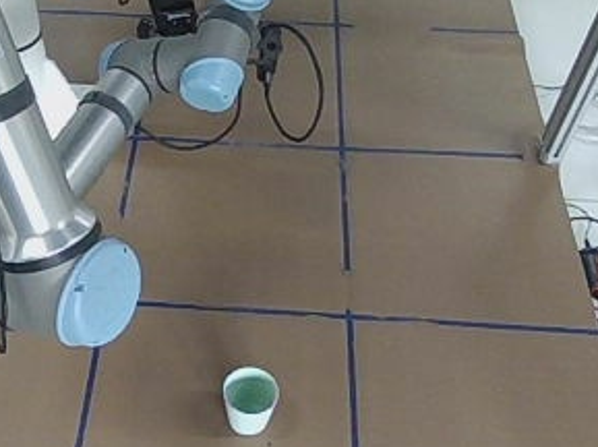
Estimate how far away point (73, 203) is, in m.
0.777
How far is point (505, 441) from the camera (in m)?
1.111
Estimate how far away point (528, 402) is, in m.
1.150
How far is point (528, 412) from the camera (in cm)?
114.0
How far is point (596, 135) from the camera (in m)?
1.640
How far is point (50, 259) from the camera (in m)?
0.761
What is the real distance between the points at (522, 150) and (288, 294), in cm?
58.0
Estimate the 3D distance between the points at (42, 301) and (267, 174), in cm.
74.5
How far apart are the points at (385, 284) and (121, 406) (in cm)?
48.6
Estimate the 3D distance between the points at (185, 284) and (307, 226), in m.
0.251
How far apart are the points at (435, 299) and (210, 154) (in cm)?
50.5
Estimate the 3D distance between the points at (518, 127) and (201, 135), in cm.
62.2
